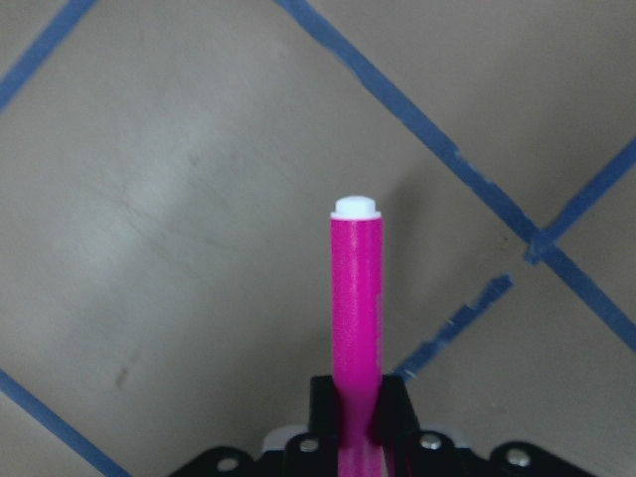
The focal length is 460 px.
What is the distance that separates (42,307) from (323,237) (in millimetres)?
146

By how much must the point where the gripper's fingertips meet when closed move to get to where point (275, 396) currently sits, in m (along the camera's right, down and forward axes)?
(-0.036, 0.023, 0.078)

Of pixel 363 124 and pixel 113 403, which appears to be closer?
pixel 363 124

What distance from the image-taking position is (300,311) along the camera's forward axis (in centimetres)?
23.1

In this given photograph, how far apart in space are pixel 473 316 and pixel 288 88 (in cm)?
14.3

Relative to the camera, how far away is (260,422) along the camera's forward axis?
24.1 cm

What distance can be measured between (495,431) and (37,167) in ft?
0.871

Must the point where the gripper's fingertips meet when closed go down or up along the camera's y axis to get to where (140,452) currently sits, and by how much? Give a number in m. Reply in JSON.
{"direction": "down", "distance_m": 0.055}

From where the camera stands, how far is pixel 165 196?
22.3 cm

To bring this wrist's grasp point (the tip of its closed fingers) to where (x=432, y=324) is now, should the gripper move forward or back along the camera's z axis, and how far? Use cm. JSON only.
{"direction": "forward", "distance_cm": 7.2}

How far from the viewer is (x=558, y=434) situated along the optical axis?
0.791ft

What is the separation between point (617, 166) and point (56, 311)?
11.19 inches

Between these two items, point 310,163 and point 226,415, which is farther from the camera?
point 226,415

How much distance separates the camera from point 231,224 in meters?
0.225

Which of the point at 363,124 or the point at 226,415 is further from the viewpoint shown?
the point at 226,415

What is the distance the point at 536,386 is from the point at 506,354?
0.024 metres

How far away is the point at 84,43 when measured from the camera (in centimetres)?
21.2

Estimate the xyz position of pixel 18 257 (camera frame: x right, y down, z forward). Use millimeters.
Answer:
(-150, 9, 228)

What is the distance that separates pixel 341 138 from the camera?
0.218 m

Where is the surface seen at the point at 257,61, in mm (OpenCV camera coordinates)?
(-29, -83, 213)

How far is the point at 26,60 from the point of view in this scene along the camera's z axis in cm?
21.3

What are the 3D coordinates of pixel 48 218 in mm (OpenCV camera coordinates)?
(-133, -11, 225)

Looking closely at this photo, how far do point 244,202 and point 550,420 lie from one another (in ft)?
0.634

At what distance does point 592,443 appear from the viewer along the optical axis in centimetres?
24.2

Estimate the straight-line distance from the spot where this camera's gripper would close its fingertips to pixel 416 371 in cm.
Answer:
8.5
